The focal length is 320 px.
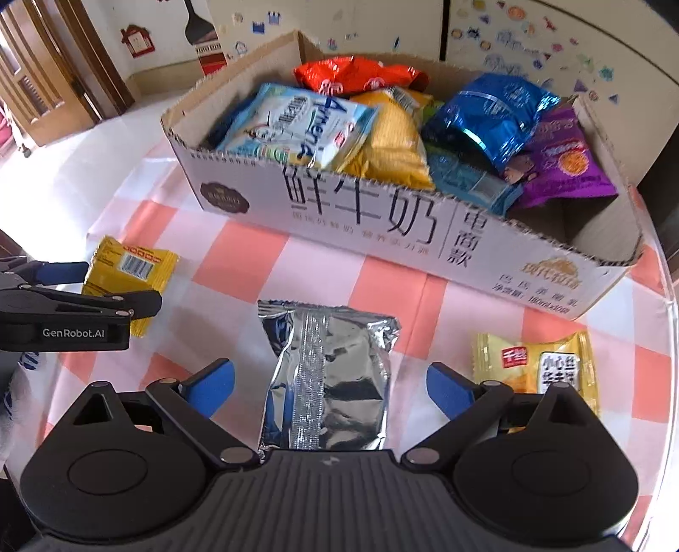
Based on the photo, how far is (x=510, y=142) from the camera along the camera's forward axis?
0.155 m

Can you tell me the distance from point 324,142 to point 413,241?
0.239 feet

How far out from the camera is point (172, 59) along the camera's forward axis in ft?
2.640

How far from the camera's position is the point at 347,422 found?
4.50 inches

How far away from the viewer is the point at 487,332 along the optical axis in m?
0.171

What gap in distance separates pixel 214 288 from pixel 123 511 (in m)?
0.179

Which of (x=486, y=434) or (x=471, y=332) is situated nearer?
(x=486, y=434)

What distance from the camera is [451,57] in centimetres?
22.3

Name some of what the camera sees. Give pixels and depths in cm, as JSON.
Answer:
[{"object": "silver foil pouch", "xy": [326, 374], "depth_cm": 12.2}, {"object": "yellow printed packet", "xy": [539, 364], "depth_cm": 14.2}]

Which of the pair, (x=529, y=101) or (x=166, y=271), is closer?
(x=529, y=101)

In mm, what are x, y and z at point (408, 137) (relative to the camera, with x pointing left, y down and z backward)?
(-48, -96, -178)

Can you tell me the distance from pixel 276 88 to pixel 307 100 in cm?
2.9

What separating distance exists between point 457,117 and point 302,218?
12.4 cm

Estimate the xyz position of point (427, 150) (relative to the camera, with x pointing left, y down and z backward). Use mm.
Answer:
(-70, -102, -206)

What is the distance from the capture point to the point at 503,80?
15.9 centimetres

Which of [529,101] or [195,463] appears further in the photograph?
[529,101]

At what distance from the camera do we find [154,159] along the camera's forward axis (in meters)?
0.283

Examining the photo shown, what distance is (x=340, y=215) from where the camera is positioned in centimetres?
17.0
